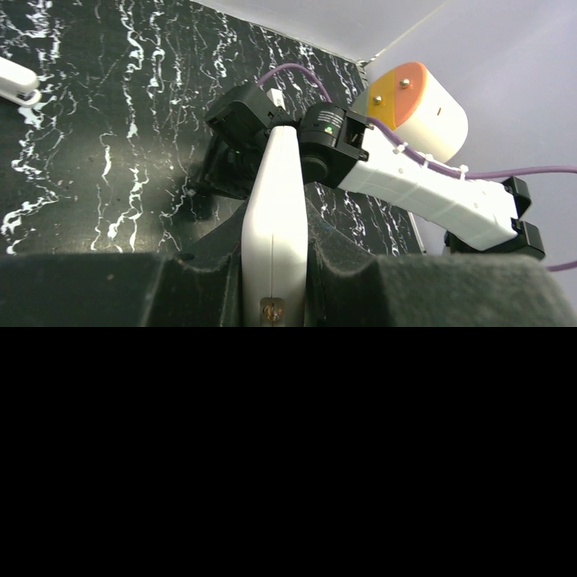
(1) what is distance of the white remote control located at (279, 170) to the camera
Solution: about 110 millimeters
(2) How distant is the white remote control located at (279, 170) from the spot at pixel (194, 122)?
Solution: about 473 millimeters
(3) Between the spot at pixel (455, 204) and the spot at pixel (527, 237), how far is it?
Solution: about 77 millimeters
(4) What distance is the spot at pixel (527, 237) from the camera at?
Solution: about 292 millimeters
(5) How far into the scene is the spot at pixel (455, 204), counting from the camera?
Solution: about 300 millimeters
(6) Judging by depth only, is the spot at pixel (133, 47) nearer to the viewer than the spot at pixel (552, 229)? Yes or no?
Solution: yes
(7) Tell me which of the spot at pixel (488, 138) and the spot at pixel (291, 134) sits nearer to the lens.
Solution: the spot at pixel (291, 134)
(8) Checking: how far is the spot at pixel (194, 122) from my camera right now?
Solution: about 546 millimeters
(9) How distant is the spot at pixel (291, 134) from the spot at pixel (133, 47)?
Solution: about 500 millimeters
